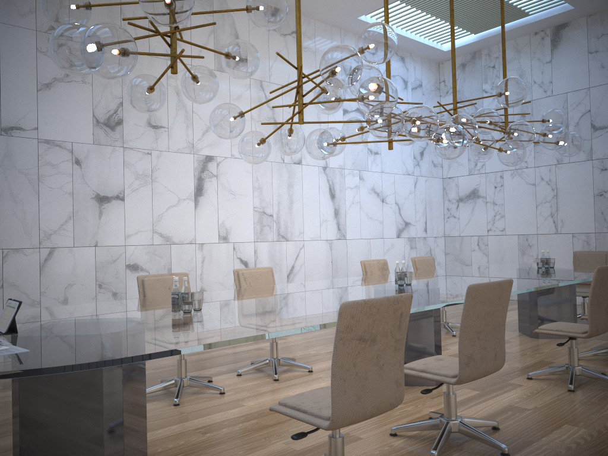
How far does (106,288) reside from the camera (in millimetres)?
6484

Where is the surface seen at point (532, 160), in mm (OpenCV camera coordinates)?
(4259, -1268, 9823)

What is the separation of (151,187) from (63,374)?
14.9ft

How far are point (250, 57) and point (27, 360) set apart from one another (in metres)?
2.54

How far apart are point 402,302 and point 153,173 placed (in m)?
5.18

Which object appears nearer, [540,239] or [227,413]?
[227,413]

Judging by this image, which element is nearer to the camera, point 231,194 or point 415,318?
point 415,318

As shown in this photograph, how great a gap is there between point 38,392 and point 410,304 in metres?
1.89

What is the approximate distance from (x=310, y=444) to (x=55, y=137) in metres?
4.78

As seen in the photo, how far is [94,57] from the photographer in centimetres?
262

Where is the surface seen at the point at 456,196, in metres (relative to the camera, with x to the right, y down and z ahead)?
(3.20, -0.65, 11.03)

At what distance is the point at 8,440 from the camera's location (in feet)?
11.3

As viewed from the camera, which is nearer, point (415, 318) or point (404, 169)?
point (415, 318)

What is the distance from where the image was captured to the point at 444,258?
36.8 ft

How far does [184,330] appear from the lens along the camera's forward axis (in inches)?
102

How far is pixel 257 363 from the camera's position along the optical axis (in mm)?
5028

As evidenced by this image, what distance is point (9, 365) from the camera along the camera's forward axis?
1.92m

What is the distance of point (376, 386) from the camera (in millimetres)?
2442

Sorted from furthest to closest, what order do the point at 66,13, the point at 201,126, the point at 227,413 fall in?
the point at 201,126
the point at 227,413
the point at 66,13

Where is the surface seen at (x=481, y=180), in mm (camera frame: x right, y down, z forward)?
(3573, -952, 10616)

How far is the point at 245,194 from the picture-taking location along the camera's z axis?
790 centimetres

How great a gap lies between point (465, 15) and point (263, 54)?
372cm

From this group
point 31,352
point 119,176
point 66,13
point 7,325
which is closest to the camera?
point 31,352
